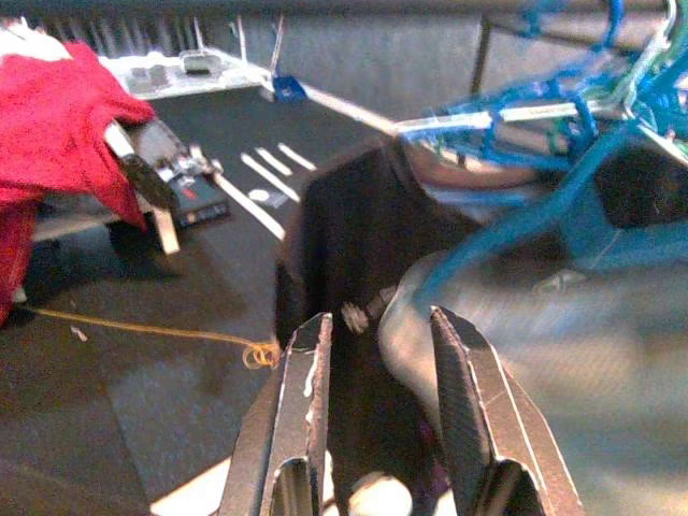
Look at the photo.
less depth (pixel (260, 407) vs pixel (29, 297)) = pixel (260, 407)
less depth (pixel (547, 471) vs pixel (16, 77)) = pixel (547, 471)
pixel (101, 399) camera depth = 897 millimetres
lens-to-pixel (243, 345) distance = 1009 millimetres
